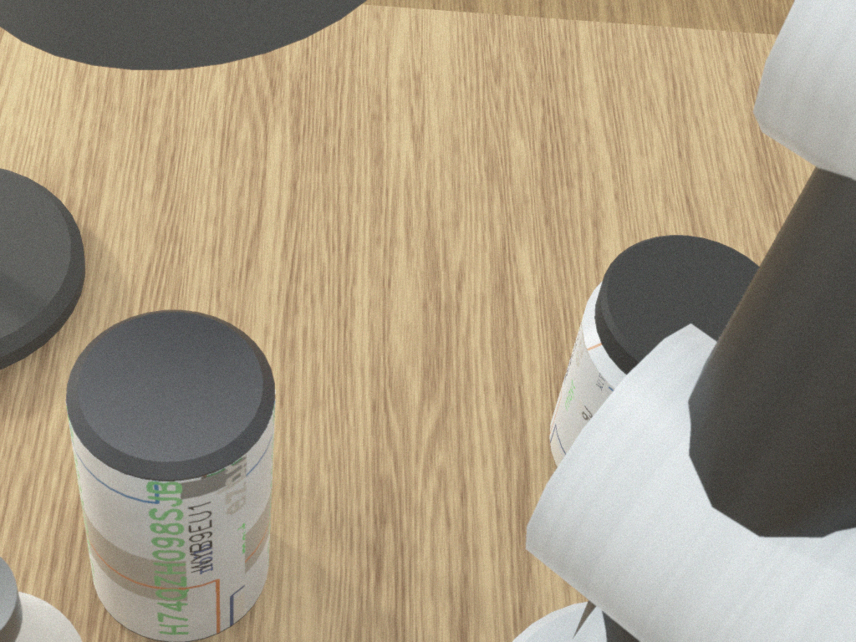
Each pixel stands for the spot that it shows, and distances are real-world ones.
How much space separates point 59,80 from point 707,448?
45.4 cm

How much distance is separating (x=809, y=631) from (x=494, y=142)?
0.41m

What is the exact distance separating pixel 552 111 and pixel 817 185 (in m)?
0.41

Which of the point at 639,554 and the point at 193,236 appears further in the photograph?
the point at 193,236

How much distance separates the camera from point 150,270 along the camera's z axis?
25.91 inches

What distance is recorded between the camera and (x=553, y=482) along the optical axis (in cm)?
38.8

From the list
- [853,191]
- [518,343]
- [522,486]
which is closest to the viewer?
[853,191]

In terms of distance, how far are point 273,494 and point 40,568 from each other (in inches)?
3.67

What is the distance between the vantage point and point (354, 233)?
0.68 meters

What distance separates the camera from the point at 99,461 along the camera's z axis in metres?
0.46

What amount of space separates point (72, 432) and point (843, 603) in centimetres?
24.2

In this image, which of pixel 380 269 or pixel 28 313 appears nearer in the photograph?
pixel 28 313

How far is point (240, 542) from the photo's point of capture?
51.1 centimetres

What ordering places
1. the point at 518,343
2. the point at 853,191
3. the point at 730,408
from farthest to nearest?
the point at 518,343
the point at 730,408
the point at 853,191

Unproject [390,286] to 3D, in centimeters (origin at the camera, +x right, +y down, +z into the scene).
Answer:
(-1.7, -1.5, 66.7)

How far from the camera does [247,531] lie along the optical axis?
0.51 metres

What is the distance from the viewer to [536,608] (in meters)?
0.58

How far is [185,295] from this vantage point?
25.66 inches

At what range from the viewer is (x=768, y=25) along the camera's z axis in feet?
6.64

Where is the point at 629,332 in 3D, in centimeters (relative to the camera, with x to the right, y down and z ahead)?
(7.2, 0.4, 53.6)

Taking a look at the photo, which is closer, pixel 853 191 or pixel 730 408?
pixel 853 191

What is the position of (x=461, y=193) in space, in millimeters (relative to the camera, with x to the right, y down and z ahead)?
(16, -60, 705)

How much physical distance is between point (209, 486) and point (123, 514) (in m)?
0.03
